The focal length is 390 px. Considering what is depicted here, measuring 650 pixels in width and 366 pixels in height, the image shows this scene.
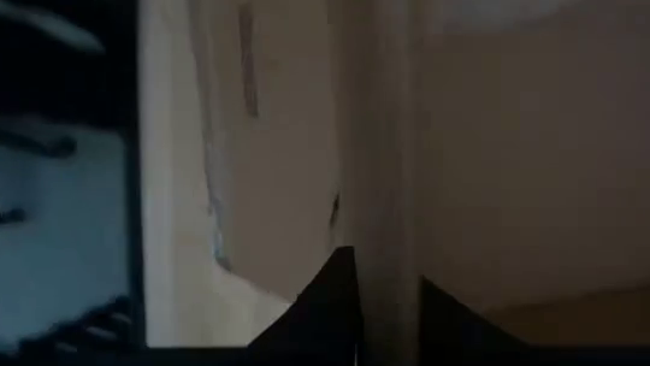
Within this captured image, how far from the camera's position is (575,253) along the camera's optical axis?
0.209 meters

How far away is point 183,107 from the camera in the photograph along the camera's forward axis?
13.24 inches

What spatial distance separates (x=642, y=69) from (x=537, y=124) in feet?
0.216

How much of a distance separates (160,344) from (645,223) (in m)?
0.408

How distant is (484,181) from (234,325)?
10.31 inches

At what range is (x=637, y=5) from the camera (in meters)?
0.207

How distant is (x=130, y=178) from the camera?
1.193ft

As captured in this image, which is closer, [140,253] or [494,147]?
[494,147]

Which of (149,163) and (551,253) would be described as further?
(149,163)

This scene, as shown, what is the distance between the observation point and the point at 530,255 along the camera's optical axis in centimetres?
20.7

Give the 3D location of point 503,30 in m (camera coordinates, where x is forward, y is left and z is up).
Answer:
(0.205, -0.094, 0.080)

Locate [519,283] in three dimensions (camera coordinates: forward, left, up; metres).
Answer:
(0.207, -0.105, -0.054)

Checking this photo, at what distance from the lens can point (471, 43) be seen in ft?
0.674

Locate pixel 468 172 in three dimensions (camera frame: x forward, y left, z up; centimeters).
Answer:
(20.7, -7.7, 0.5)

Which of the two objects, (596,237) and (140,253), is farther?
(140,253)

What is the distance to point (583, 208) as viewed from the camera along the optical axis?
209 millimetres

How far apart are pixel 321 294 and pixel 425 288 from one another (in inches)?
0.84

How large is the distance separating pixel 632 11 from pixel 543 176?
10.0 cm

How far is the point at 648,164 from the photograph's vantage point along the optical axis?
0.691ft

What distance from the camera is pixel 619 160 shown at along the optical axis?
210mm

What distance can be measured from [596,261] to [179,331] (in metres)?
0.349
